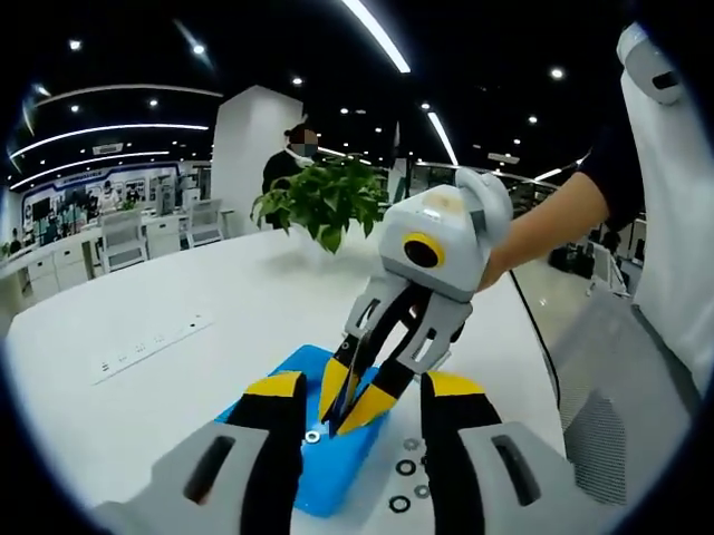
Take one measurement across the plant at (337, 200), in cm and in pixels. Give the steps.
Actual span ~ 31.2 cm
Edges: (282, 228), (377, 181)
Span in pixels = sqrt((377 - 282)**2 + (228 - 181)**2) = 106 px
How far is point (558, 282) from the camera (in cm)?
322.6
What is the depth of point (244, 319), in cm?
38.8
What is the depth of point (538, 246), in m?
0.194
